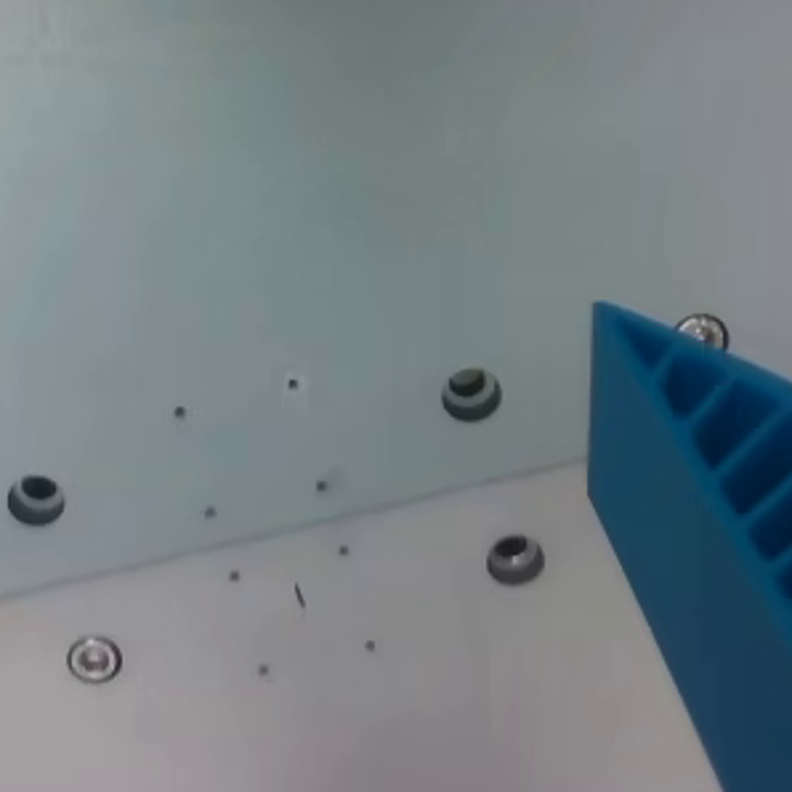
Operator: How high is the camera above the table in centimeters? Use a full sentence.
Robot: The camera is 44.4 centimeters above the table.
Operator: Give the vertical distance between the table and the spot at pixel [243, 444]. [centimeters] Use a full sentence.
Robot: The spot at pixel [243, 444] is 0.0 centimeters above the table.
